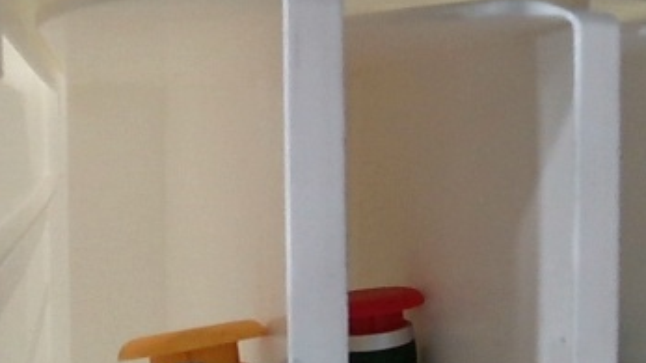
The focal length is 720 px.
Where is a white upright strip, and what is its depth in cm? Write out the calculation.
Location: (317, 170)
Opposite edges: (285, 285), (347, 283)
Span in pixels = √((347 - 285)² + (285 - 283)²) = 62 px
Physical span ≈ 1.2 cm
Distance = focal length · physical span / span in pixels = 720 · 1.2 / 62 = 13.9 cm
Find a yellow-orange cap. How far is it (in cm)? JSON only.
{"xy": [192, 347], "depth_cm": 18.1}
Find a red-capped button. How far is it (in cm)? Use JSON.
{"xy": [386, 308], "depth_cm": 24.2}
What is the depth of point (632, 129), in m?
0.23
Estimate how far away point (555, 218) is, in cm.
16.9
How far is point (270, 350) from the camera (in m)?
0.16
